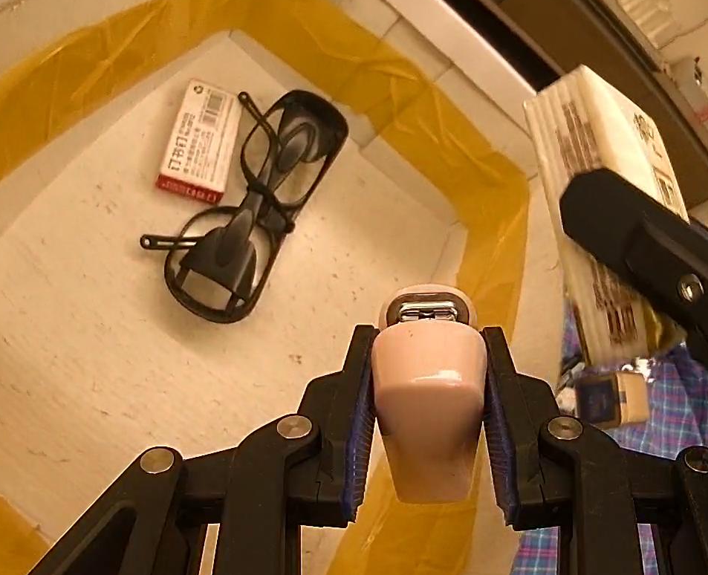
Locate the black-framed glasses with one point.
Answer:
(253, 204)

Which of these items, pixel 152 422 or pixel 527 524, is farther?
pixel 152 422

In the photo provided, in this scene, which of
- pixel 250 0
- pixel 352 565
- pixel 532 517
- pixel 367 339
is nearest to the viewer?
pixel 532 517

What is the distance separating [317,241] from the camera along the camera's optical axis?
26.8 centimetres

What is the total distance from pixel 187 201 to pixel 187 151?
0.086 feet

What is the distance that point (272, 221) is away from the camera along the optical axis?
0.800 ft

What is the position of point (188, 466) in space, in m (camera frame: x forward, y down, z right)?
(0.080, 0.035, -0.033)

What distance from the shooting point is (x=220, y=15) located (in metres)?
0.233

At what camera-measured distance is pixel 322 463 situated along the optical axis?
7.8 centimetres

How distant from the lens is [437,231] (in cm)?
31.6

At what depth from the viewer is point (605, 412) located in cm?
31.4

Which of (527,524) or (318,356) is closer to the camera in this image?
(527,524)

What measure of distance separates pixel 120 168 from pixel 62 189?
1.40 inches

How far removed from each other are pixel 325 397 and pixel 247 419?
0.138 metres

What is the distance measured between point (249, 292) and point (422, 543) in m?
0.136

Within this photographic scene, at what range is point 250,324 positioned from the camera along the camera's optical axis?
0.234 meters

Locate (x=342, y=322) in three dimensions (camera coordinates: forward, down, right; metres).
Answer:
(0.261, 0.020, -0.007)

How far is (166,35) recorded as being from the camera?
197 millimetres
